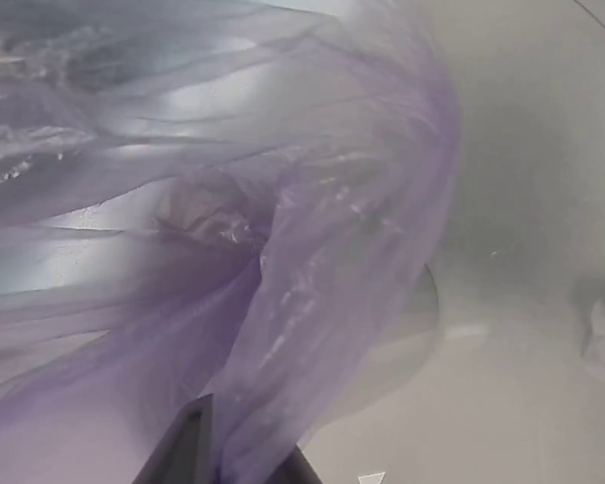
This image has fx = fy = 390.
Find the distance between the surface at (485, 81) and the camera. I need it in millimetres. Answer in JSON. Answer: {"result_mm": 378}
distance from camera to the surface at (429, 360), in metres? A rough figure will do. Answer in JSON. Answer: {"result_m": 0.38}
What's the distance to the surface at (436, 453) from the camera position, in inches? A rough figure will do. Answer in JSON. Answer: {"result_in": 14}
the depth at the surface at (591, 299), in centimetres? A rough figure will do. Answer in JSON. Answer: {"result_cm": 31}
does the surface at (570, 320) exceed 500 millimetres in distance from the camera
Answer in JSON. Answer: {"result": false}
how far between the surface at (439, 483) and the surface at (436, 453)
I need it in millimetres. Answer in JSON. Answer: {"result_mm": 31}
